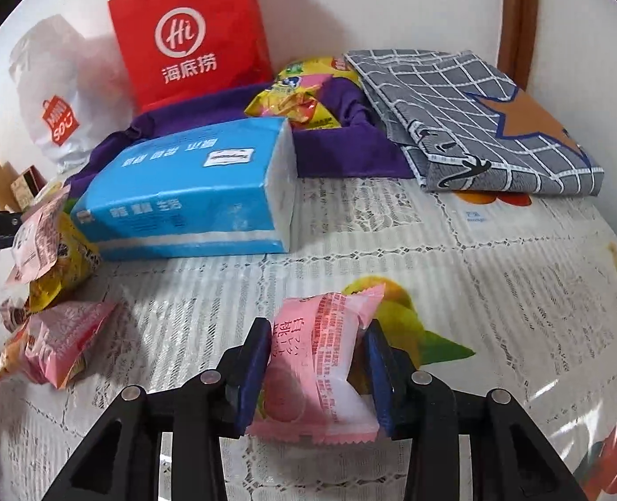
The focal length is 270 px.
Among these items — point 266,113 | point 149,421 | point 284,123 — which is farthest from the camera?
point 266,113

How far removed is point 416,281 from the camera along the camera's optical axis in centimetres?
13.9

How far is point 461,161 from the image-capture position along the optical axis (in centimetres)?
15.8

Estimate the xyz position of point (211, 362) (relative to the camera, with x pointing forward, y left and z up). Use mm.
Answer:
(119, 48, -54)

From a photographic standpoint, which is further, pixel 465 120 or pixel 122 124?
pixel 122 124

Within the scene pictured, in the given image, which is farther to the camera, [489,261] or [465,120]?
[465,120]

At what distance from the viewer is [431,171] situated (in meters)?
0.167

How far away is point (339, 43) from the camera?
376 mm

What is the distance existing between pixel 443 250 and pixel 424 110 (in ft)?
0.441

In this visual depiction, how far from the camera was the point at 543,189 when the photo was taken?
16.6 centimetres

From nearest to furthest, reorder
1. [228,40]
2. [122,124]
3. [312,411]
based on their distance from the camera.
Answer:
[312,411]
[228,40]
[122,124]

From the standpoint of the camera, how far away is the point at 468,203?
17.7 centimetres

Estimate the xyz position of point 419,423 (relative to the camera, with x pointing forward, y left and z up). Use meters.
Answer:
(0.056, -0.029, -0.045)

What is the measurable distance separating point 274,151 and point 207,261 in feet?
0.262

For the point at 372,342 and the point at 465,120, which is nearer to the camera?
the point at 372,342

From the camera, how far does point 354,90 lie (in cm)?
26.5

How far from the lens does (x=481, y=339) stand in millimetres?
110

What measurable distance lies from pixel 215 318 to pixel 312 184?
12.4 centimetres

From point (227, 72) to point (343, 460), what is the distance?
0.439 meters

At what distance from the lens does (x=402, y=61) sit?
0.326 m

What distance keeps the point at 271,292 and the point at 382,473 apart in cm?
10.6

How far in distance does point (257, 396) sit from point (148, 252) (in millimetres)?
135

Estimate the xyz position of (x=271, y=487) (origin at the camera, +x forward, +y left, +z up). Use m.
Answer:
(0.077, 0.016, -0.094)
